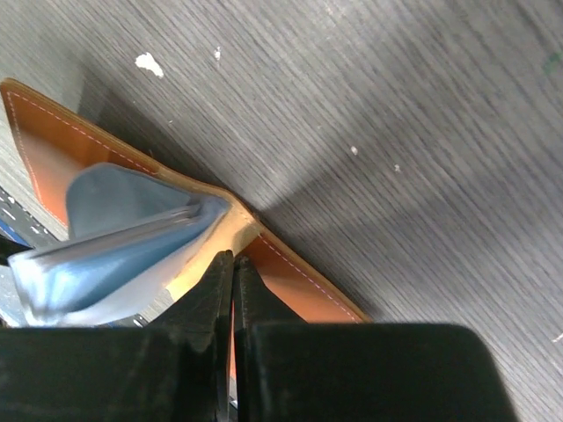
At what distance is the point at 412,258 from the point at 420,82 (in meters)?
0.055

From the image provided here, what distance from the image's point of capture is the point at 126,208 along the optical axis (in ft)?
0.418

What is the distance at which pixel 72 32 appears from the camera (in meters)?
0.120

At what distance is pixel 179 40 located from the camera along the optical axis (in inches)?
4.10

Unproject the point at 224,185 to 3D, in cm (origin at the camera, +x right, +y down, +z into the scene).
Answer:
(-2.1, -0.9, 13.6)

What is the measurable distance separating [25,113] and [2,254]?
1.93 inches

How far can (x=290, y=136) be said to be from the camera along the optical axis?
10.9 centimetres

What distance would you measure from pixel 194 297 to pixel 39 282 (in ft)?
0.156

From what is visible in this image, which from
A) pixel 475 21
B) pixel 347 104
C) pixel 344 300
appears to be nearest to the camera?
pixel 475 21

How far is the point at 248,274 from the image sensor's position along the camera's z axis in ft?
0.377

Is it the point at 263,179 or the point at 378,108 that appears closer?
the point at 378,108

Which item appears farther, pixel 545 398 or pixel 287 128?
pixel 545 398

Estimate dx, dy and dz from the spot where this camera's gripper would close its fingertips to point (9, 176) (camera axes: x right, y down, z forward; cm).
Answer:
(-15.1, -4.2, 7.2)

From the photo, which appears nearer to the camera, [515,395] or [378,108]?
[378,108]

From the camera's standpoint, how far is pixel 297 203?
125 mm

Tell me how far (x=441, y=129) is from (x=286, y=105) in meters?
0.038

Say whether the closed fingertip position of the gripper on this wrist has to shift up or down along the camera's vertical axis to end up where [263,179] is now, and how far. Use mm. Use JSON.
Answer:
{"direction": "up", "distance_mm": 30}

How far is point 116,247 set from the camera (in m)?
0.109

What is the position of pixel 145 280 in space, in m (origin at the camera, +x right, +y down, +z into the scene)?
(-0.047, 0.024, 0.127)

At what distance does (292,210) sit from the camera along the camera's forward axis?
0.422 ft

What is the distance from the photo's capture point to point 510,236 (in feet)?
0.328

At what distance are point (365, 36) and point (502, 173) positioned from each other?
0.142 feet

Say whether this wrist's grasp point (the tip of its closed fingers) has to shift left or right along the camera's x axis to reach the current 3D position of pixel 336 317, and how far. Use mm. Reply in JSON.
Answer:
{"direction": "right", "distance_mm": 40}

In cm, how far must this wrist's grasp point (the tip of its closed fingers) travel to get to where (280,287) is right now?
2.1

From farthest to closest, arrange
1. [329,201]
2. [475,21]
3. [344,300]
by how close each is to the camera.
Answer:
1. [344,300]
2. [329,201]
3. [475,21]

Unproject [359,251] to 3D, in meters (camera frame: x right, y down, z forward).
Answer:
(0.025, 0.013, 0.126)
